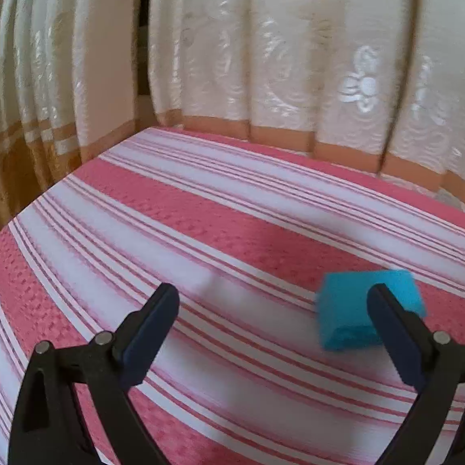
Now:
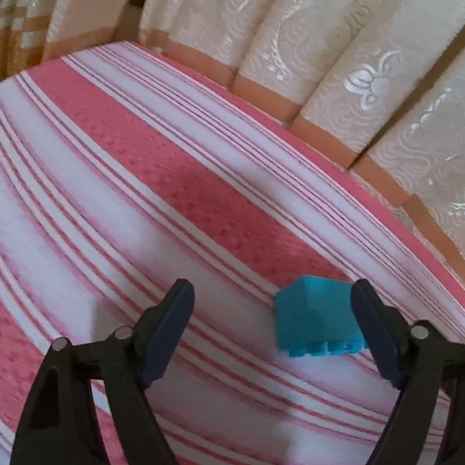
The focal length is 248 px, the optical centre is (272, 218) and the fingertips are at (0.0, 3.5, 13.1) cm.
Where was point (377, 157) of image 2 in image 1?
[397, 150]
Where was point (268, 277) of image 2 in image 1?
[308, 287]
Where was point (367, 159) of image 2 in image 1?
[389, 157]
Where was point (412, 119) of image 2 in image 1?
[410, 101]
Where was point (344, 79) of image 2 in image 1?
[336, 93]
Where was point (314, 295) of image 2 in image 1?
[342, 293]
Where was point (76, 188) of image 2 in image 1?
[135, 251]
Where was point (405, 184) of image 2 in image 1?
[433, 166]
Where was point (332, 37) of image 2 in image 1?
[311, 61]
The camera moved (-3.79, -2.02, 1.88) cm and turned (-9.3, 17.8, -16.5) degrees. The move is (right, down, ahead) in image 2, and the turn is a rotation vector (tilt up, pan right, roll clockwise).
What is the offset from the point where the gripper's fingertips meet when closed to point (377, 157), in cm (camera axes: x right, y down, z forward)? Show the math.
Match in image 1: (397, 150)
Lens distortion: too large to triangulate
Depth by eye ≈ 28.3 cm
Right of the camera ≈ 13.2 cm
Down from the camera ≈ -7.6 cm
Offset = (right, down, depth) - fingertips = (13.2, -7.6, 28.3) - (0.0, 3.5, 13.1) = (13.2, -11.1, 15.2) cm
If I closed now, would that point be between the fingertips? no
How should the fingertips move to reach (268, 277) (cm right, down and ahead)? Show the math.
Match in image 1: (308, 287)
Lens distortion: small
Without the rotation = (308, 287) rotated by (9.3, -17.8, 16.5) degrees = (216, 242)
Shift in x = 216 - 268 = -52 px
Pixels from centre = 216 - 272 = -56 px
Depth = (focal length * move right - pixels from centre * move ahead) / shift = (248 * (-3.79) - (-56) * 1.88) / (-52) = (-939.92 - (-105.28)) / (-52) = -834.64 / (-52) = 16.1 cm
Right of the camera = (x - centre x) * depth / focal length = (268 - 272) * 16.1 / 248 = -0.3 cm
Down from the camera = (y - centre y) * depth / focal length = (277 - 218) * 16.1 / 248 = 3.8 cm
Offset = (right, down, depth) - fingertips = (-0.3, 3.8, 16.1) - (0.0, 3.5, 13.1) = (-0.3, 0.3, 3.0) cm
If I closed now, would that point be between the fingertips? no
